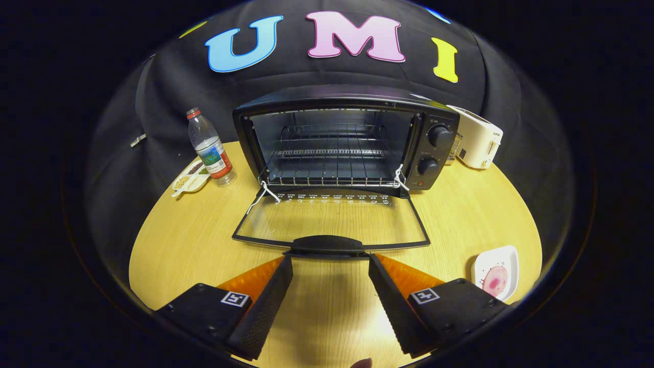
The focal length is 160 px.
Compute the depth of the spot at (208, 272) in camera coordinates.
19.4cm.
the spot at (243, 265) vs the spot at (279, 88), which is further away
The spot at (279, 88).
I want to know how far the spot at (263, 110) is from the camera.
18.7cm.
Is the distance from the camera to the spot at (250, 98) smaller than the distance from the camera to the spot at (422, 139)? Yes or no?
No.
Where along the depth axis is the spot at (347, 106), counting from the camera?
18.4cm.
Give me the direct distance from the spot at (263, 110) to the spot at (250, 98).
45.5cm.
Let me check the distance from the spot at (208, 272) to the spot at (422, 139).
45.2cm.
